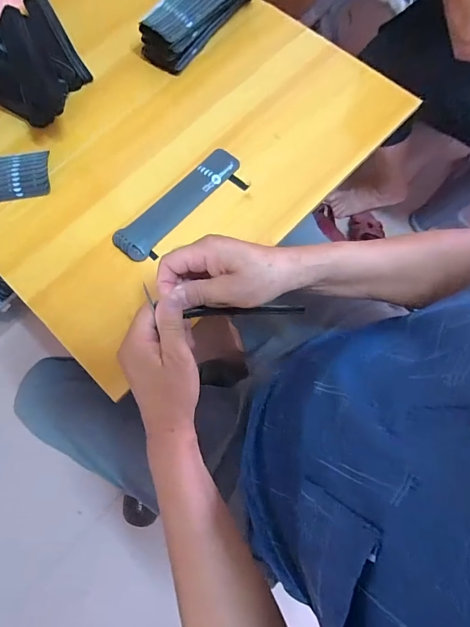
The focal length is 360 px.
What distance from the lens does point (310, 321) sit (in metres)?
0.547

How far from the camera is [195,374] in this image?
1.047 feet

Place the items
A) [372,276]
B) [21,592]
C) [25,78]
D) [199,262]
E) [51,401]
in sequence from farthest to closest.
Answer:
[21,592] > [25,78] > [51,401] > [372,276] > [199,262]

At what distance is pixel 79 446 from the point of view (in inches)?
16.72

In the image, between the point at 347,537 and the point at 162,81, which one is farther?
the point at 162,81

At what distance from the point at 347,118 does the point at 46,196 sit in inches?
17.43

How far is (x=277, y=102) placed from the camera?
21.28 inches

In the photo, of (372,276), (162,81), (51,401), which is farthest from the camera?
(162,81)

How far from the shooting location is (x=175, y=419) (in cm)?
30.8

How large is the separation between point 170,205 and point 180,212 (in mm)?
17

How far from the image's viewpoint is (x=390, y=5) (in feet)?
4.270

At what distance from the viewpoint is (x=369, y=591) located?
0.672 feet

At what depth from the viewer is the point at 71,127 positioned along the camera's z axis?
499 mm

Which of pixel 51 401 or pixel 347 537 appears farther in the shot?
pixel 51 401

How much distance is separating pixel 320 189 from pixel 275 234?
3.46 inches

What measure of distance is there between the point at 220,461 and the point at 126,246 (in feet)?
0.965

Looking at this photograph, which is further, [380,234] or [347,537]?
[380,234]

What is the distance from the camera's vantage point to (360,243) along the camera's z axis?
36.9 centimetres

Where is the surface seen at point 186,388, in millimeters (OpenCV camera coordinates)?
(-45, 65, 312)

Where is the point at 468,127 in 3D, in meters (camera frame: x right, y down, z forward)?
(0.428, -0.352, 0.751)

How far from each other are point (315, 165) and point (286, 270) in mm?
262

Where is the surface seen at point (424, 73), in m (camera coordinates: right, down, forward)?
(0.343, -0.450, 0.734)

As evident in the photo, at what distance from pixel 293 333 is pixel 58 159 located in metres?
0.421
